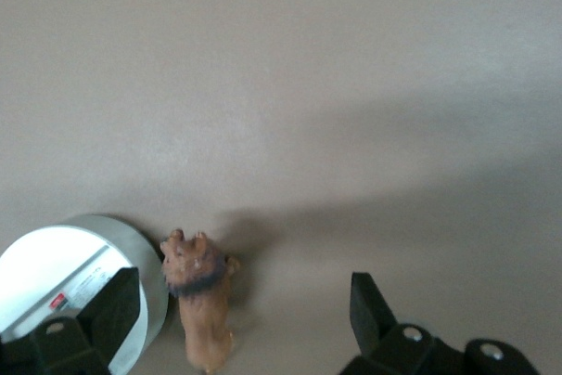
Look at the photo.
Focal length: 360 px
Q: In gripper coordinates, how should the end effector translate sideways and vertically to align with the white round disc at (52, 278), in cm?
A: Go 13.9 cm to the left and 2.9 cm down.
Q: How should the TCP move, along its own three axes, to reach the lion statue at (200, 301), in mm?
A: The TCP reaches the lion statue at (200, 301) after a tool-frame translation of 28 mm to the left, 24 mm down and 38 mm forward.
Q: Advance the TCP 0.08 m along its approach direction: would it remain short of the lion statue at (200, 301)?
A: no
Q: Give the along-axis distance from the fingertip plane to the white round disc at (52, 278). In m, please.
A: I'd say 0.080 m.
